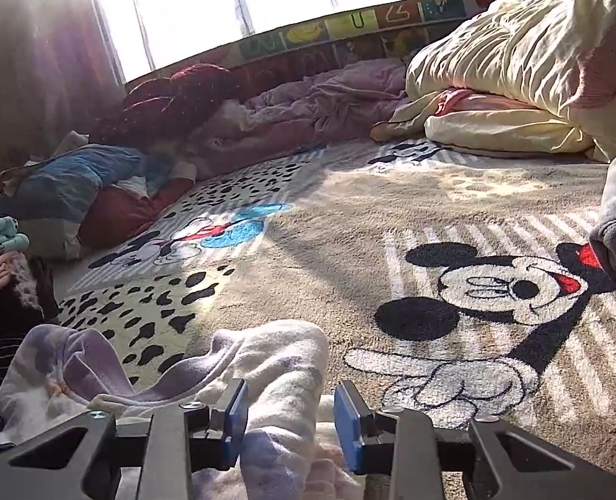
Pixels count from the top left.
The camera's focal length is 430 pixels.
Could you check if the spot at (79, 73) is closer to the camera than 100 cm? no
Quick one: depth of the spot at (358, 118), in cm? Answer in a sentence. The depth of the spot at (358, 118) is 119.3 cm.
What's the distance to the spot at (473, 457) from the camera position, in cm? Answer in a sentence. The distance from the camera to the spot at (473, 457) is 7.7 cm.
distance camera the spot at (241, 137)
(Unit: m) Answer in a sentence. The z-distance from the camera to the spot at (241, 137) is 1.245 m.
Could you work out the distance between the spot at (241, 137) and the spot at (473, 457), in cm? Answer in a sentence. The distance from the spot at (241, 137) to the spot at (473, 457) is 124.8 cm.
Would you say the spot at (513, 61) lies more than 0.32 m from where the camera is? yes
